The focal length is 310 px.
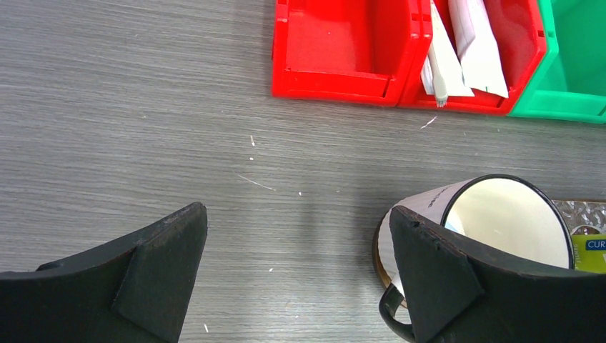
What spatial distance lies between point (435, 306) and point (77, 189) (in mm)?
286

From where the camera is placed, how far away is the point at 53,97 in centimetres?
27.3

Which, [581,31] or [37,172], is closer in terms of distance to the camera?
[37,172]

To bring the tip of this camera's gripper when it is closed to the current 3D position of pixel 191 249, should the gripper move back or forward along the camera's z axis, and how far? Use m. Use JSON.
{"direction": "back", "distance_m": 0.022}

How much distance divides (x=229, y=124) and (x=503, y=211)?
0.235 meters

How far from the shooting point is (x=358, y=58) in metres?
0.329

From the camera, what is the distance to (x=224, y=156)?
11.26 inches

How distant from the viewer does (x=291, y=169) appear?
11.54 inches

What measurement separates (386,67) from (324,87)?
2.70 inches

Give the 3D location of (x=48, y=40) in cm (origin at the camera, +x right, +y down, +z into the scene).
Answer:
(-23.6, -12.3, 28.3)

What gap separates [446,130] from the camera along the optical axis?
0.329 metres

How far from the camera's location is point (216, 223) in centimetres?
27.2

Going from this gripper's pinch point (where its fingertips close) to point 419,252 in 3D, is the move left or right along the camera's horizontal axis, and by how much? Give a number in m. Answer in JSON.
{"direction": "right", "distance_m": 0.045}

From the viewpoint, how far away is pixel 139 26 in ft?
0.984

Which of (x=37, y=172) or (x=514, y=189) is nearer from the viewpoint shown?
(x=514, y=189)

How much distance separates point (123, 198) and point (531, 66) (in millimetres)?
384

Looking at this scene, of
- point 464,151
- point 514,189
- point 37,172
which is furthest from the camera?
point 464,151

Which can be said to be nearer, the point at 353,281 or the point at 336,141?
the point at 353,281

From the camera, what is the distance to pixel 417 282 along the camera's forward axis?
113mm

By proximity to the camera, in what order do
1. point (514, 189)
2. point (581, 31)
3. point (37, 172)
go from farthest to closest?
point (581, 31) → point (37, 172) → point (514, 189)

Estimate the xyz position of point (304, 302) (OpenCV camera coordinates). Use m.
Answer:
(0.002, 0.113, 0.269)

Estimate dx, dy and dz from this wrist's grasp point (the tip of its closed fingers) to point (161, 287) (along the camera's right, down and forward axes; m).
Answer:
(-0.044, 0.020, -0.049)

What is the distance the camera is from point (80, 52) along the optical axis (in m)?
0.285

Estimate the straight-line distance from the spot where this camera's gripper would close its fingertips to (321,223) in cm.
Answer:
14.1

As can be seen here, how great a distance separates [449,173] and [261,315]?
23.0cm

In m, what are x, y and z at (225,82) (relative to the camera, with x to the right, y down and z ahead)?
(-0.076, -0.089, 0.302)

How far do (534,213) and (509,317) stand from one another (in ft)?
0.558
